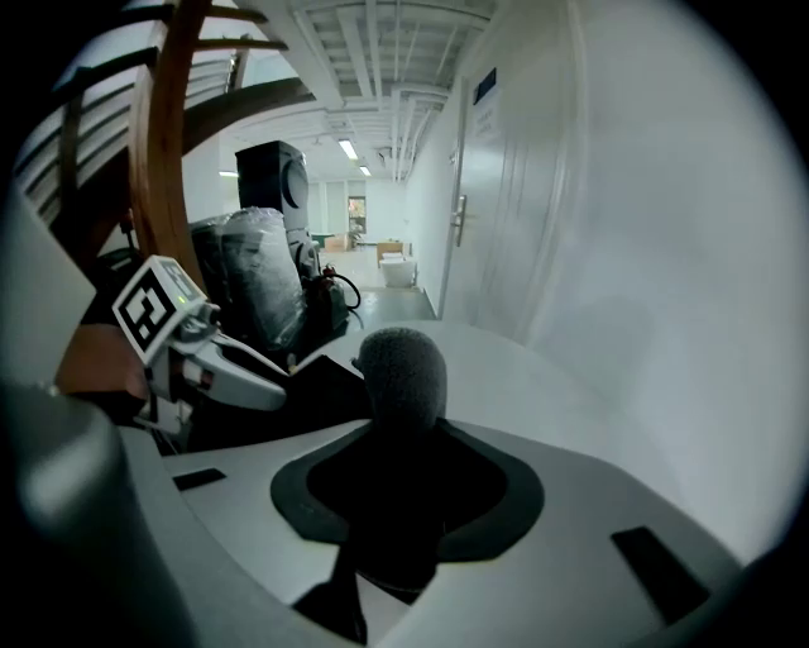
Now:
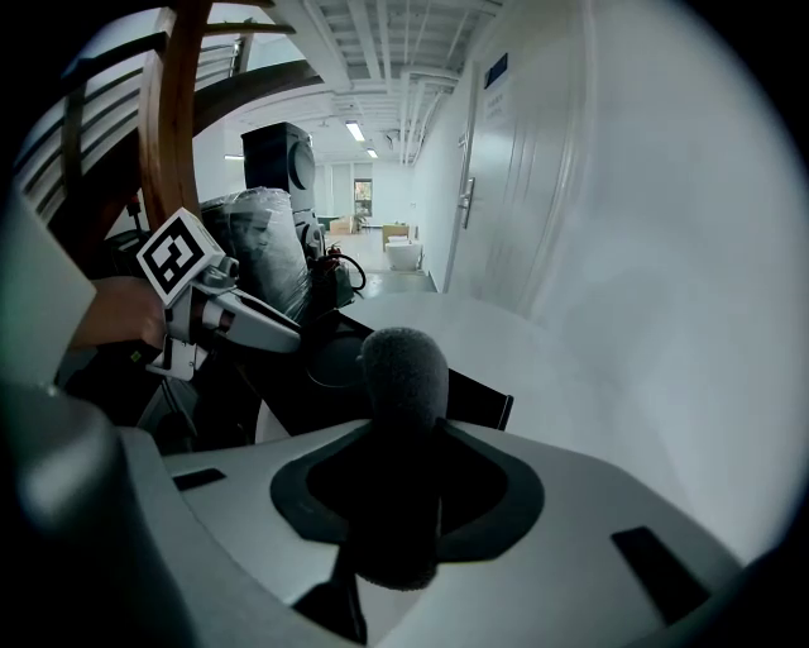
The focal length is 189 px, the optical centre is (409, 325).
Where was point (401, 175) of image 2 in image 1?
[394, 192]
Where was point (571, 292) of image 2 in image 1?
[570, 312]
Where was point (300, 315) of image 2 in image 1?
[294, 338]
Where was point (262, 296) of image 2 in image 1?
[255, 322]
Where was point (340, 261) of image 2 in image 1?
[335, 280]
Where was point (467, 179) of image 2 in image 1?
[458, 196]
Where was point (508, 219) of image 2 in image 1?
[502, 236]
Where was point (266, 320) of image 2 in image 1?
[248, 377]
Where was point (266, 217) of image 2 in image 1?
[257, 238]
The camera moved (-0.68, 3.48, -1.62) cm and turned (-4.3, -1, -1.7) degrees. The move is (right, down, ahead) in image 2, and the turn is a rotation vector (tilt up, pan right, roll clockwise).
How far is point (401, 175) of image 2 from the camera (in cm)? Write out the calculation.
Same point in image 1: (394, 192)
Lens distortion: too large to triangulate
Estimated depth: about 477.6 cm
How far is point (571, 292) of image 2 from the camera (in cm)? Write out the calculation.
Same point in image 1: (570, 312)
Lens distortion: too large to triangulate
Estimated depth: about 40.1 cm
